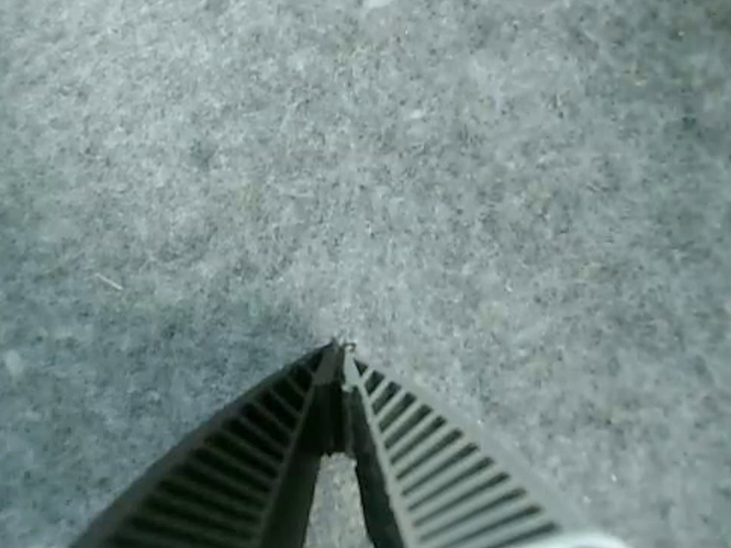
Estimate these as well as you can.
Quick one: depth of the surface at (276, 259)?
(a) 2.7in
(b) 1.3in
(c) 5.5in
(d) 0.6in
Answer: c
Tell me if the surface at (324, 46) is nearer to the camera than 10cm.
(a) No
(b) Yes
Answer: a
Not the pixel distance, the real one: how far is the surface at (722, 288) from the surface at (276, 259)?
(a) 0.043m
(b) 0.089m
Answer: b
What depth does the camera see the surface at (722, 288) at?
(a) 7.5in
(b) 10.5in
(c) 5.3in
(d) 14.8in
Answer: c
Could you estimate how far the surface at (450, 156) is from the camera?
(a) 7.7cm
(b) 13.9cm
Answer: b
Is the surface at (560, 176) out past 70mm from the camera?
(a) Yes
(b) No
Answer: a
